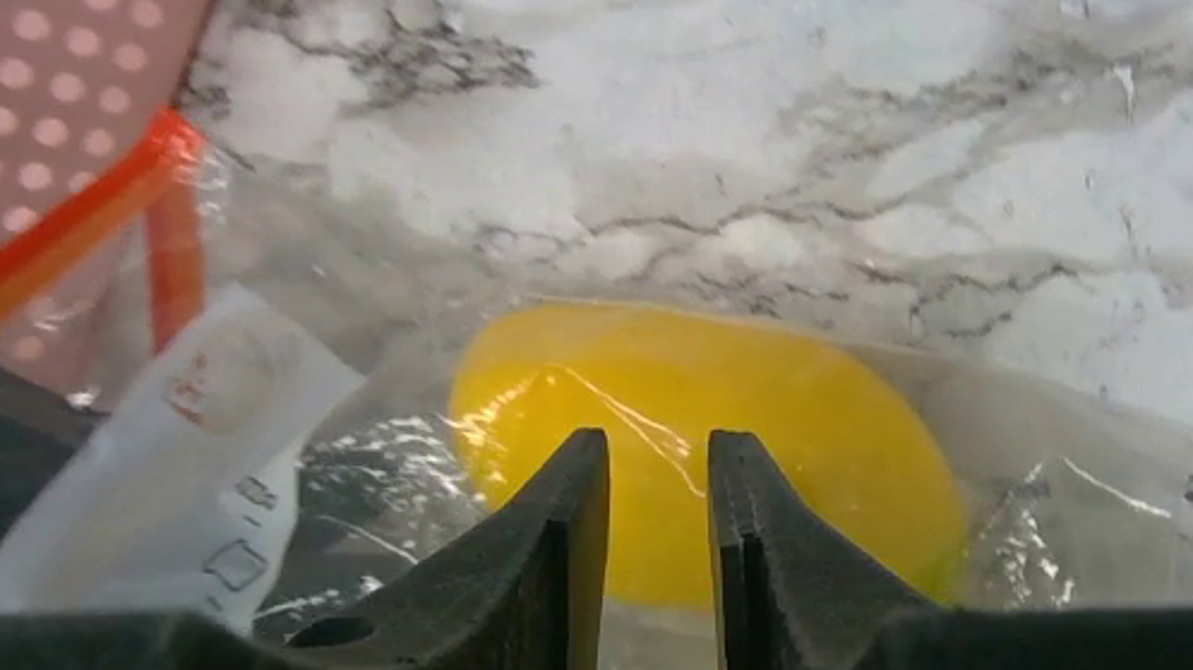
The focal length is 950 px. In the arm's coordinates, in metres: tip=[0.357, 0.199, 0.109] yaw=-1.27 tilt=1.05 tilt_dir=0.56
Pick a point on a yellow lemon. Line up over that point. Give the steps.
Yellow lemon: at (656, 375)
Going straight down, the gripper lands at: (818, 444)
Gap right in the image ~ -0.015 m
Gap up in the image ~ 0.014 m
Image right, in the arm's axes = (cos(yaw), sin(yaw)) = (cos(-1.27), sin(-1.27)) = (0.296, -0.955)
Image up, in the arm's axes = (-sin(yaw), cos(yaw)) = (0.955, 0.296)
Move = gap right * image right + gap up * image up = -0.015 * (0.296, -0.955) + 0.014 * (0.955, 0.296) = (0.009, 0.018) m
New position = tip + move = (0.357, 0.199) + (0.009, 0.018) = (0.366, 0.217) m
Distance to move = sqrt(0.009**2 + 0.018**2) = 0.02012 m
Lined up before the move (within 0.02 m)? 0.02012 >= 0.02, so no
